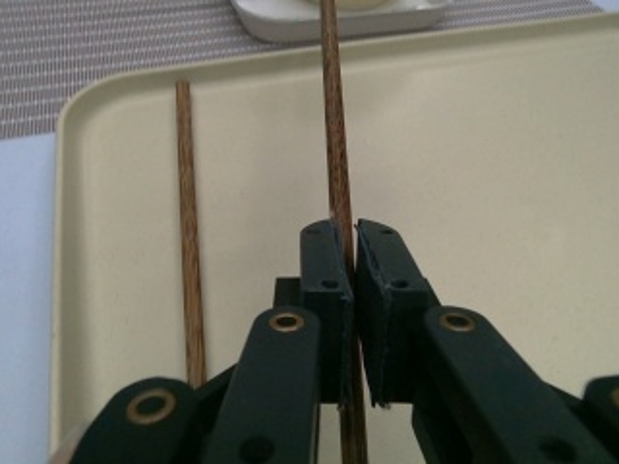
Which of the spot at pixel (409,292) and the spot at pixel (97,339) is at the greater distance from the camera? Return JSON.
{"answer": "spot at pixel (97,339)"}

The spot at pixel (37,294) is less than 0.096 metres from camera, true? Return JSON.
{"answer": false}

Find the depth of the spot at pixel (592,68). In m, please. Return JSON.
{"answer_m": 0.262}

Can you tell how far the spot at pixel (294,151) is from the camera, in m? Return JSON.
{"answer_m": 0.198}

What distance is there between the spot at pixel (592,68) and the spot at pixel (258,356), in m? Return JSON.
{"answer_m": 0.298}

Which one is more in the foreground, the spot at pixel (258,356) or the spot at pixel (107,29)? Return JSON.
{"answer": "spot at pixel (258,356)"}

